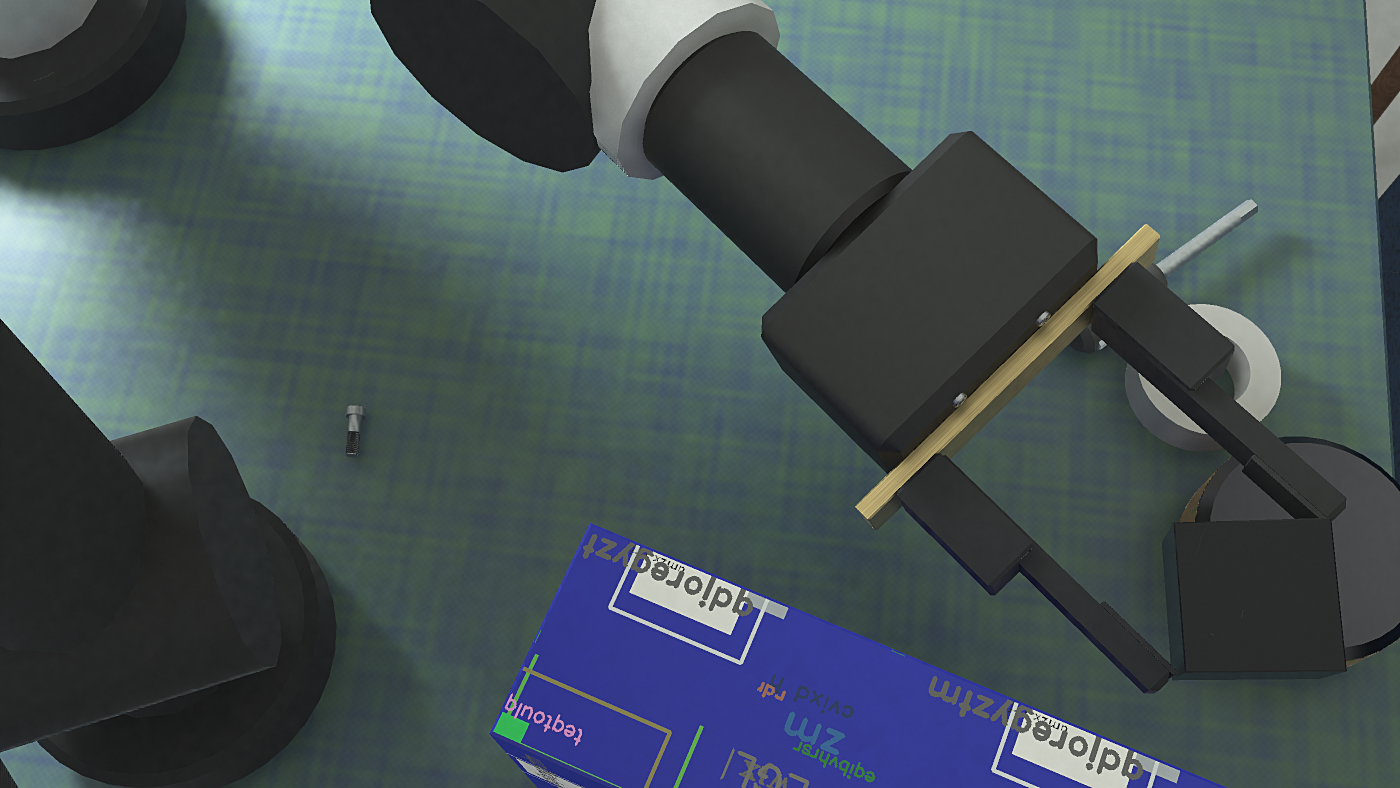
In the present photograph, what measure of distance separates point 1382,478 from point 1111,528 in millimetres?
98

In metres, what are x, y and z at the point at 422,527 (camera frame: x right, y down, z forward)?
(-0.108, 0.052, 0.573)

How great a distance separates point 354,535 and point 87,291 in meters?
0.161

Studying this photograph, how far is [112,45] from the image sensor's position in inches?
24.27

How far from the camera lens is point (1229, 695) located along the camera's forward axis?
0.546 meters

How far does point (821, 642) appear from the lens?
35.3 centimetres

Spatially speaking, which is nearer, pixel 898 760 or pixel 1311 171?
pixel 898 760

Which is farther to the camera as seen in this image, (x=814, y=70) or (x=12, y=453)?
(x=814, y=70)

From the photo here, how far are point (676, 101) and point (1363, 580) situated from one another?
0.980ft

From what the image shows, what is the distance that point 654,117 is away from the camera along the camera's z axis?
1.536 ft

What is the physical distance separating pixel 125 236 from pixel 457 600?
218 mm

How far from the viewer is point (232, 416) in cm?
59.1

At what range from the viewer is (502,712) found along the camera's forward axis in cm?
34.7

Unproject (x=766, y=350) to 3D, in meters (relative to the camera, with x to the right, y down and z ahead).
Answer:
(0.027, -0.018, 0.600)

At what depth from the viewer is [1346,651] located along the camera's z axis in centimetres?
51.7

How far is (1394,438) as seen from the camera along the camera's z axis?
4.190 ft

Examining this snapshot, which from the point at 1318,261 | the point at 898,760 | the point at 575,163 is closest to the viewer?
the point at 898,760

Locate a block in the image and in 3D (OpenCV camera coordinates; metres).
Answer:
[1253,600], at (0.149, 0.056, 0.395)
